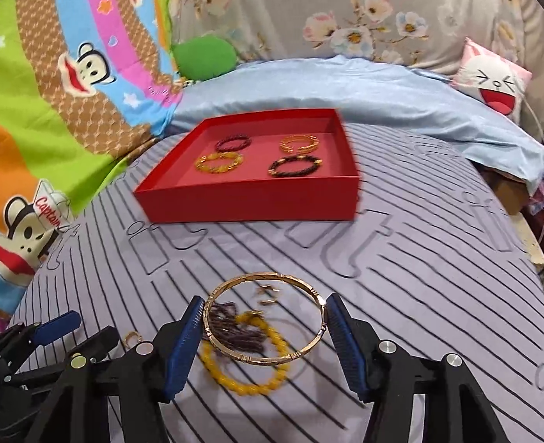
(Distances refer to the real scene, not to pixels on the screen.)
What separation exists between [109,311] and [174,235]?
0.11m

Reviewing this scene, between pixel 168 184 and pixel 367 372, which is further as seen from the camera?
pixel 168 184

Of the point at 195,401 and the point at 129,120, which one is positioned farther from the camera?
the point at 129,120

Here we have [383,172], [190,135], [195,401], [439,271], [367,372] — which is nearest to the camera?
[367,372]

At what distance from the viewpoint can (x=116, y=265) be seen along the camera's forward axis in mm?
230

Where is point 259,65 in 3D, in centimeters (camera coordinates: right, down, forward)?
(-5.9, -78.1, 102.9)

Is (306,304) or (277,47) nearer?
(306,304)

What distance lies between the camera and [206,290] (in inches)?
7.71

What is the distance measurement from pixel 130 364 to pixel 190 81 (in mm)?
1189

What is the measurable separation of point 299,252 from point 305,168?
143 millimetres

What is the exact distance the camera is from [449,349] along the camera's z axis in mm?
124

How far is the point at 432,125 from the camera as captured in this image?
451 millimetres

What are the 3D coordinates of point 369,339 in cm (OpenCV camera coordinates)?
(3.7, 4.3, 7.8)

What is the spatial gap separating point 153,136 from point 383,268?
1.958 feet

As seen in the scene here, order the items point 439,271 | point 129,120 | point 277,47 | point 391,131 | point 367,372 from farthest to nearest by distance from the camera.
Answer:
1. point 277,47
2. point 129,120
3. point 391,131
4. point 439,271
5. point 367,372

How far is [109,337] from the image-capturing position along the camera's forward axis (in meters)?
0.14

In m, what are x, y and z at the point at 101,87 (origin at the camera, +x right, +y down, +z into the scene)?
(-0.443, -0.367, 0.445)

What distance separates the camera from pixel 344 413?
0.362ft

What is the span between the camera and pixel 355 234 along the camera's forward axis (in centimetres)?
22.1

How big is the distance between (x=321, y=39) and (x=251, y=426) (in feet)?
4.57

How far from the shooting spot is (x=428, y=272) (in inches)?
6.93

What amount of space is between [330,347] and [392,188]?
0.20 meters

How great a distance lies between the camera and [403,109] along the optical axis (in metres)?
0.46
